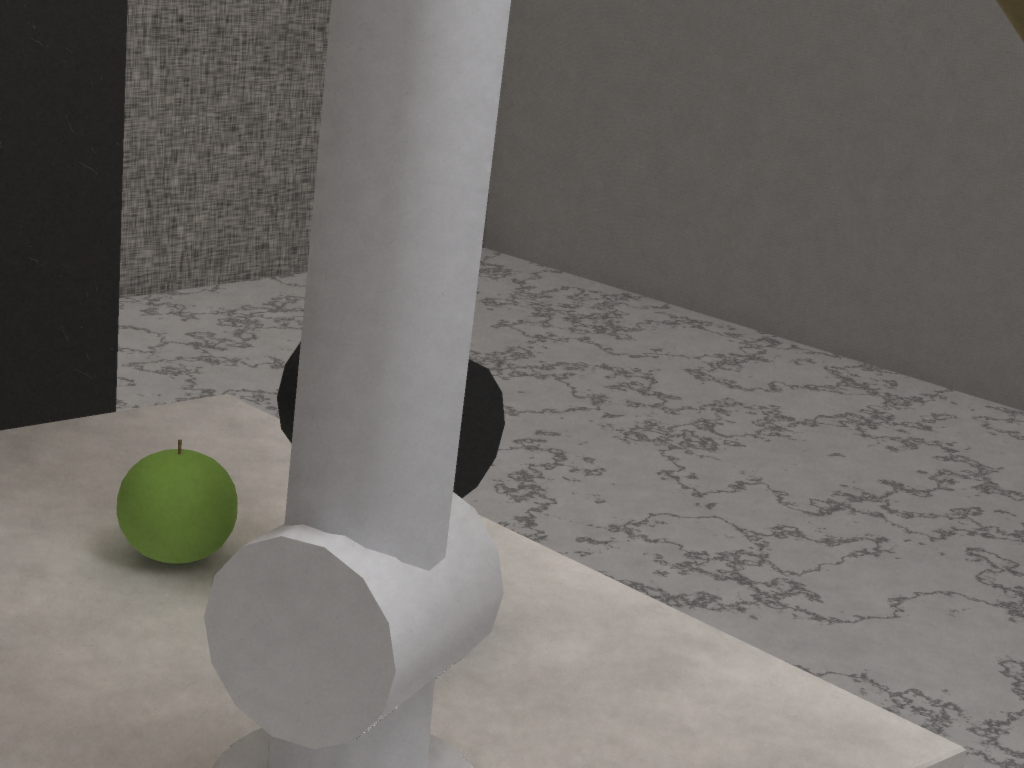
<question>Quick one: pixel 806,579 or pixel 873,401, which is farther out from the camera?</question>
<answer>I'd go with pixel 873,401.</answer>
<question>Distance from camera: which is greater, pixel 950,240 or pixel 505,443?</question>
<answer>Pixel 950,240 is further.</answer>
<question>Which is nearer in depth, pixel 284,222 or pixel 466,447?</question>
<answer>Looks like pixel 466,447.</answer>
